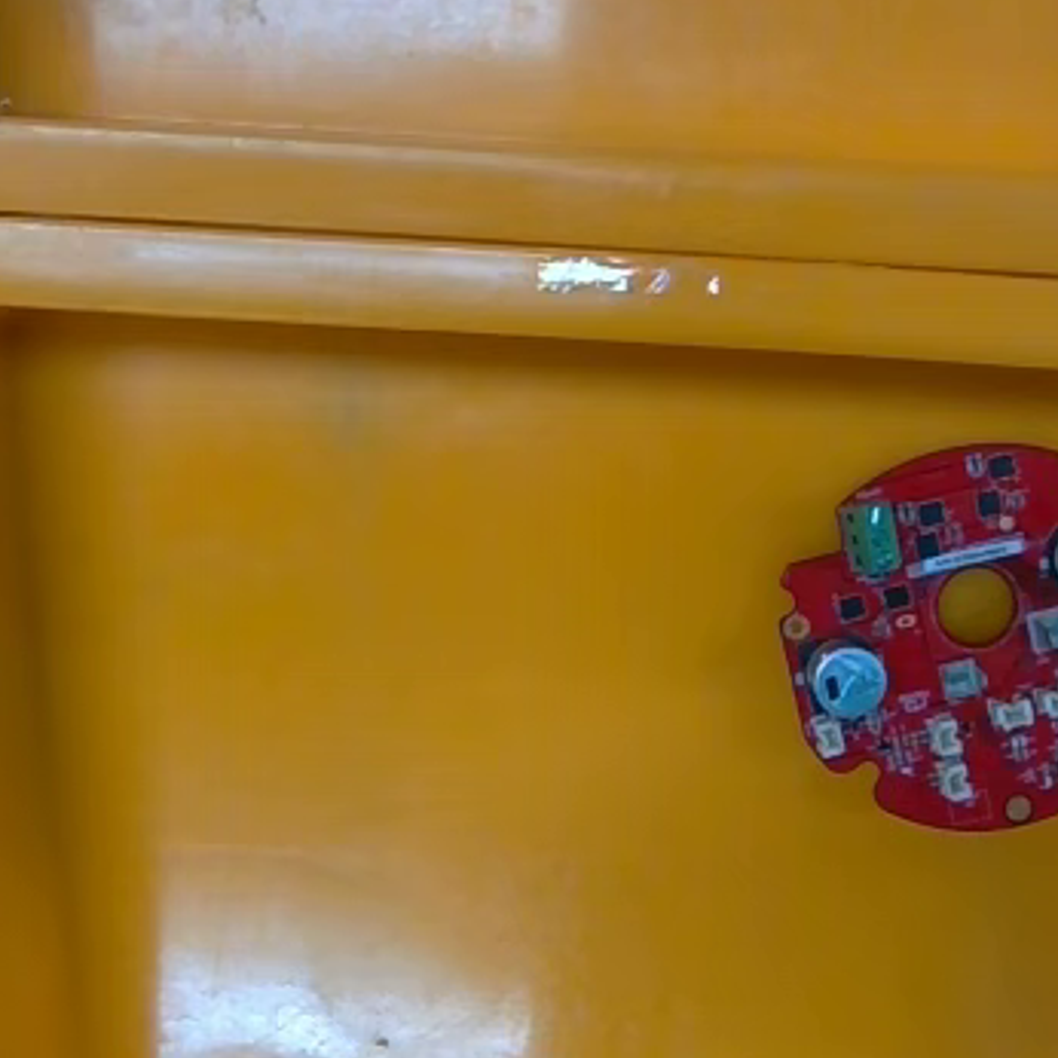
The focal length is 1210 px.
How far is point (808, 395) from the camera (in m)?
0.273
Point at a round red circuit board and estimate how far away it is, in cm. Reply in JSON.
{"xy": [980, 634], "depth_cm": 28.3}
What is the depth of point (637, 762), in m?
0.300
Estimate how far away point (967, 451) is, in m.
0.275
